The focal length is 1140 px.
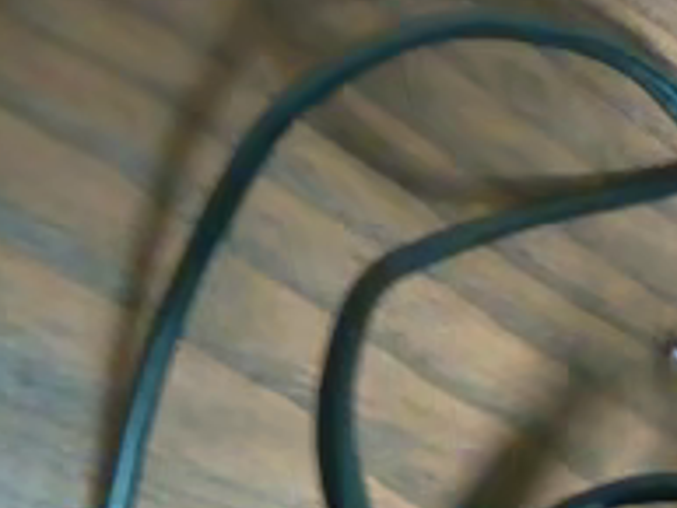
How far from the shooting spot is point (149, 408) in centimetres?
17.4

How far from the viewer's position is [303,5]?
6.97 inches

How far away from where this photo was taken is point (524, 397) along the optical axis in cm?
20.1

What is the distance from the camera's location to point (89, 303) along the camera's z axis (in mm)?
170

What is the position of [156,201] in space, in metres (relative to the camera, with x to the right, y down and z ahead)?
(-0.027, -0.008, 0.172)

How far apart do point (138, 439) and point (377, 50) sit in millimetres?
71

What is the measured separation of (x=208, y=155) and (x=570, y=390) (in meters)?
0.079

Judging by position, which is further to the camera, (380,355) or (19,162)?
(380,355)

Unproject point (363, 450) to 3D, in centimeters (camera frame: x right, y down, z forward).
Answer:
(0.4, 3.2, 19.0)

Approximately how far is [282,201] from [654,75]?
0.072 metres

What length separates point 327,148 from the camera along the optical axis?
18.2 centimetres

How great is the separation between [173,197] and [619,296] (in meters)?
0.084

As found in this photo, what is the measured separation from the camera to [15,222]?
0.164m

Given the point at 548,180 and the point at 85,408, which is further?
the point at 548,180

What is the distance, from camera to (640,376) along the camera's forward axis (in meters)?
0.210

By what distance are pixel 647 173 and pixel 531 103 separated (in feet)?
0.092

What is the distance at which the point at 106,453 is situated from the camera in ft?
0.569

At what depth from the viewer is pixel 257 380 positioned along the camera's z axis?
181 millimetres

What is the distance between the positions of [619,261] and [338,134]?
0.195ft

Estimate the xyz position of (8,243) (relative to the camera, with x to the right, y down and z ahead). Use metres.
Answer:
(-0.047, -0.002, 0.164)
